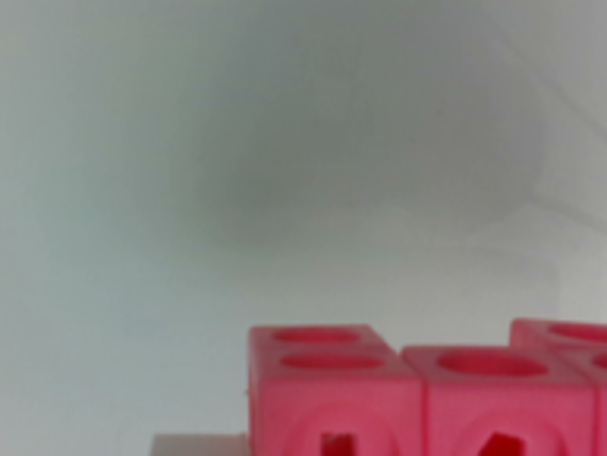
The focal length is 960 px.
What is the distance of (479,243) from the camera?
204 mm

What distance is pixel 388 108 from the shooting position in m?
0.20

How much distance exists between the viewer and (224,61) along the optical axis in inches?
7.72

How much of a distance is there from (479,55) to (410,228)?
0.04 meters

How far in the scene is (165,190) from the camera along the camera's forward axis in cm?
19.7

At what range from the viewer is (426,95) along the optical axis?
0.658ft

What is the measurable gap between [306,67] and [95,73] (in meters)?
0.04

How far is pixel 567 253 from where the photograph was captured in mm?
206

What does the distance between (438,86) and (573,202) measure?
0.122 ft

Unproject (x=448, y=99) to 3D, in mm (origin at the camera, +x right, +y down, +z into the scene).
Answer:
(30, -27, 201)

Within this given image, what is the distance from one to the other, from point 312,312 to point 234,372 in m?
0.02

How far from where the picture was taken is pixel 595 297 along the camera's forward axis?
0.680 feet

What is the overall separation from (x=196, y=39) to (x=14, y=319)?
0.226 feet

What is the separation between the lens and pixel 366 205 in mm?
201

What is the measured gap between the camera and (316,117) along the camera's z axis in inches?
7.83

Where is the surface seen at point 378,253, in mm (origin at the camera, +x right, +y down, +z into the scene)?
(16, 5, 202)

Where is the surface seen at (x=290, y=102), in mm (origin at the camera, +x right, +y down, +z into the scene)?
(-3, -26, 198)

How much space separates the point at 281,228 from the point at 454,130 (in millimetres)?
41
